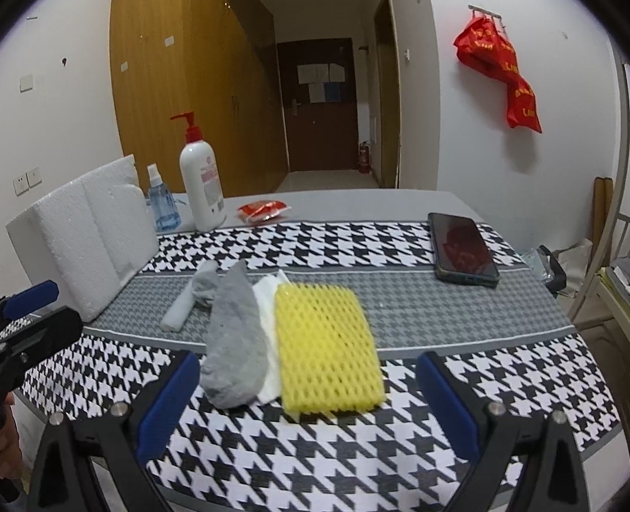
nearer to lens (the point at (183, 309) / the point at (331, 256)) = point at (183, 309)
estimated depth of the point at (176, 163) (centimeters) = 134.2
straight-line distance the point at (183, 309) to the point at (176, 163) (centimeters) = 144.5
camera range to the point at (156, 366) (centimeters) = 18.1
the point at (331, 256) distance from the point at (140, 328) (centimeters) = 23.0
depth to the point at (140, 328) (centimeters) = 22.1
